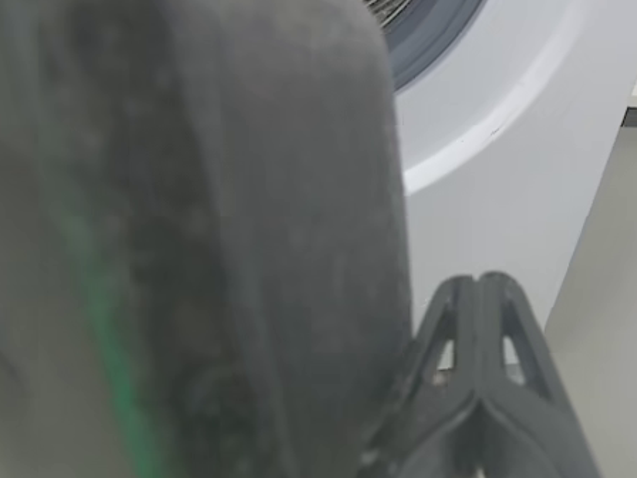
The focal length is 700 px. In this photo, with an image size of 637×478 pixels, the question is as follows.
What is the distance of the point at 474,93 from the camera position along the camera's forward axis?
1.786ft

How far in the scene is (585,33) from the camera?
0.497 m

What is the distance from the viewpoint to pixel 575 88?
20.76 inches

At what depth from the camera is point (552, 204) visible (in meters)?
0.603

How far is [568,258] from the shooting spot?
649mm

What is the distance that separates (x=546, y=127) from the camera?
0.549 m

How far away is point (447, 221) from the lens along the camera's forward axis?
0.606 meters

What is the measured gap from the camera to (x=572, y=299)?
2.885ft

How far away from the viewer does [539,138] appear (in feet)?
1.824
